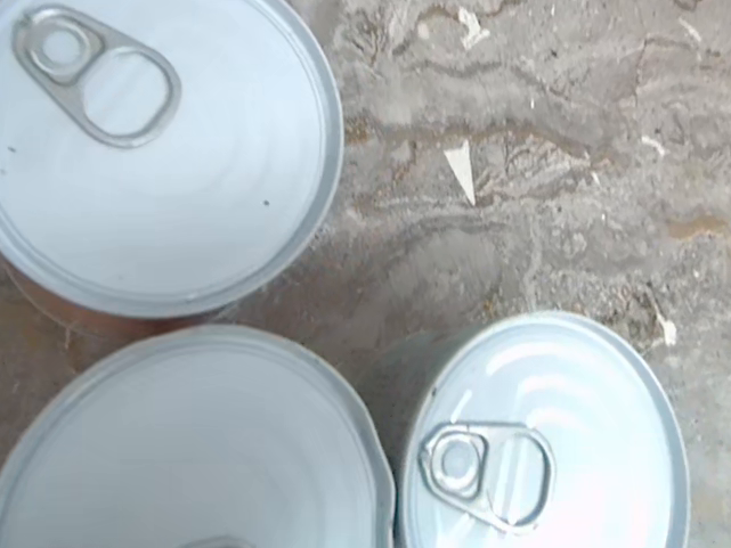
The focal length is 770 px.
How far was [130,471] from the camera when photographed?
15.4cm

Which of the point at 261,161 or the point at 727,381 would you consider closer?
the point at 261,161

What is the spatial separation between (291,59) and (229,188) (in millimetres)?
31

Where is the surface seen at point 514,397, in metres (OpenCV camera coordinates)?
(0.036, 0.026, 0.181)

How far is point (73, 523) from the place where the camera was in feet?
0.495

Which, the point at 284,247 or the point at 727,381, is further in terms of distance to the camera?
the point at 727,381

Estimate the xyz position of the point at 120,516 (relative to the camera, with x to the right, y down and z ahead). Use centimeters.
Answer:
(-4.3, 3.9, 15.3)

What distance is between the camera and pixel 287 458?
0.537 ft

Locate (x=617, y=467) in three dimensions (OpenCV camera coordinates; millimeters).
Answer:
(61, 42, 186)

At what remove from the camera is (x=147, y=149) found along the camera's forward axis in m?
0.163

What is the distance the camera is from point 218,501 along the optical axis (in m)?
0.159

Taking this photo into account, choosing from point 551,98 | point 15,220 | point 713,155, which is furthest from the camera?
point 713,155

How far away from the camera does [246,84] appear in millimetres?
170

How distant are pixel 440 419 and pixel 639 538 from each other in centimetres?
5.7

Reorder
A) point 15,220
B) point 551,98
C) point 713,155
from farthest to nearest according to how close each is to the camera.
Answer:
1. point 713,155
2. point 551,98
3. point 15,220

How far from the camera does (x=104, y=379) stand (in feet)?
0.502

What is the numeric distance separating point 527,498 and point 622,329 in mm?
103

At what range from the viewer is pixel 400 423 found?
0.182 meters

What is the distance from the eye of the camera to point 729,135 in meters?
0.291

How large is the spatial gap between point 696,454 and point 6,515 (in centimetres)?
21.3

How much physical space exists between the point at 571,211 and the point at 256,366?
142mm
